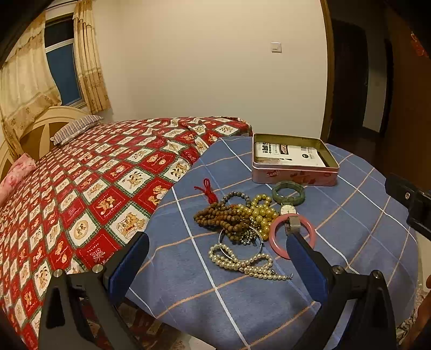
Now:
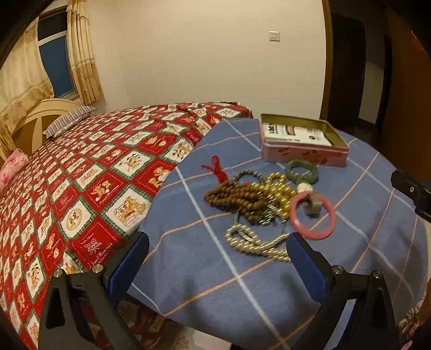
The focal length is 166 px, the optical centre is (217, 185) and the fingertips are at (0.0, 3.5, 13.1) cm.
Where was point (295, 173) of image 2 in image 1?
[281, 195]
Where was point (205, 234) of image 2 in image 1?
[191, 251]
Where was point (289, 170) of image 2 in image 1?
[275, 192]
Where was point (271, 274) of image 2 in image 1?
[244, 288]
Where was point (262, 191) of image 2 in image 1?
[244, 214]
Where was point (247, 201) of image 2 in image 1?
[228, 223]
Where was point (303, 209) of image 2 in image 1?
[285, 229]
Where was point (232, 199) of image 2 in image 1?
[216, 221]
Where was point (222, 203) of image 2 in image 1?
[209, 224]
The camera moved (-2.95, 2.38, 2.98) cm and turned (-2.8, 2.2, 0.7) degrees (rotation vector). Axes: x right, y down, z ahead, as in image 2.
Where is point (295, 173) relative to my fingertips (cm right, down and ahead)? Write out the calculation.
Match in image 1: (281, 195)
Lens distortion: too large to triangulate
Estimated depth ≈ 26.9 cm
Right of the camera ≈ 13.9 cm
Down from the camera ≈ -2.1 cm
From the fingertips = (right, down, depth) − fingertips = (13.9, -2.1, 26.9) − (0.0, 3.5, 13.1) = (13.9, -5.6, 13.8) cm
Would the fingertips close on that exact spot? no
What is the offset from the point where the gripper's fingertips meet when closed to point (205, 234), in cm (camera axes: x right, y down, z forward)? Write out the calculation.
Match in image 1: (191, 251)
Lens distortion: small
With the camera's turn undone = (191, 251) rotated by (2.8, -2.2, -0.7) degrees = (186, 243)
Disparity in x = 186 − 205 = -19 px
Pixels from centre = 186 − 217 = -31 px
Depth = (focal length × move right − pixels from centre × move ahead) / disparity = (166 × (-2.95) − (-31) × 2.98) / (-19) = (-489.7 − (-92.38)) / (-19) = -397.32 / (-19) = 20.9 cm
Right of the camera ≈ -1.6 cm
Down from the camera ≈ 6.4 cm
From the fingertips = (right, down, depth) − fingertips = (-1.6, 6.4, 20.9) − (0.0, 3.5, 13.1) = (-1.6, 2.9, 7.8) cm
Would the fingertips close on that exact spot? no
